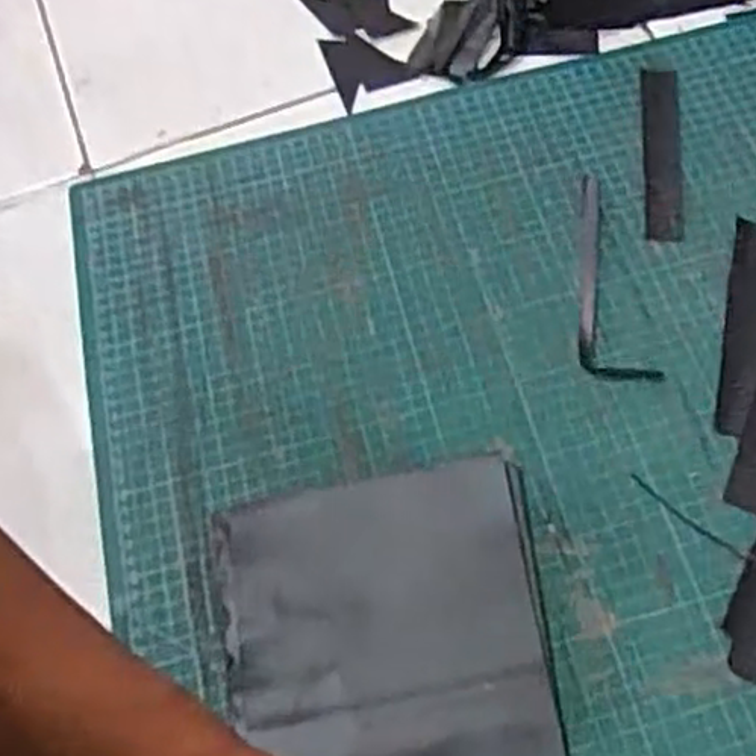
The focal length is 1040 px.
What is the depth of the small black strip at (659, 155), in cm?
68.1
